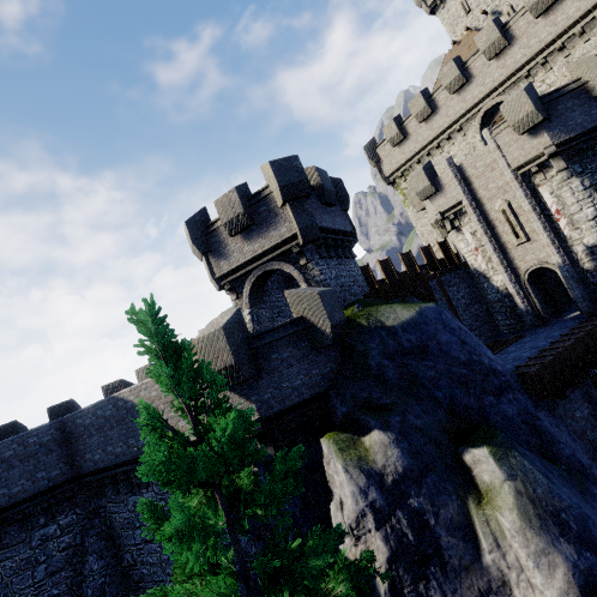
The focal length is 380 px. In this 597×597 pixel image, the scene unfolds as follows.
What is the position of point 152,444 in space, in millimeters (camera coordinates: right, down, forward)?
(-2573, 2515, 6858)

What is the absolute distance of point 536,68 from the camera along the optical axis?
22.4m

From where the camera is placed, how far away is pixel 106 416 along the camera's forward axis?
15.8 metres

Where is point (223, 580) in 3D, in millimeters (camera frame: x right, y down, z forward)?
(-1361, 4971, 7251)

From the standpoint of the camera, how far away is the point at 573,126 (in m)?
19.0

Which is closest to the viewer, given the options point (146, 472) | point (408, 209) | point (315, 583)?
point (315, 583)

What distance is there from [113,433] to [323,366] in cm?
925

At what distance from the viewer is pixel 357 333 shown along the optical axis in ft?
46.5

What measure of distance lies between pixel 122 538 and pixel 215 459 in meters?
13.3

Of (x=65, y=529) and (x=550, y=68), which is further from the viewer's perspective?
(x=550, y=68)

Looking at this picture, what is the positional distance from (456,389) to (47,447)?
1701cm

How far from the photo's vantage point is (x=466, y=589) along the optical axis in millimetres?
9656

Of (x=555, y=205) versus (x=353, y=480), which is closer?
(x=353, y=480)

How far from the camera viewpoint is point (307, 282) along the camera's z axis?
52.7 ft

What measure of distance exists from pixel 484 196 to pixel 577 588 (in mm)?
19283

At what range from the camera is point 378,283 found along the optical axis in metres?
23.6

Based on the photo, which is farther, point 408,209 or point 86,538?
point 408,209

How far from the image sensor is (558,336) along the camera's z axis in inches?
737

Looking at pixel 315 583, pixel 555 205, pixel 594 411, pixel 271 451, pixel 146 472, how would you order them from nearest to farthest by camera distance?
pixel 315 583 < pixel 146 472 < pixel 271 451 < pixel 594 411 < pixel 555 205

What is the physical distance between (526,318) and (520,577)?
16.3 meters

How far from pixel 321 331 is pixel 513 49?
22411mm

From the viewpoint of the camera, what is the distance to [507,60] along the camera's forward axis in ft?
75.5

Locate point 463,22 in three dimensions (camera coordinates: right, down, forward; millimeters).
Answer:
(15899, -26849, 35689)
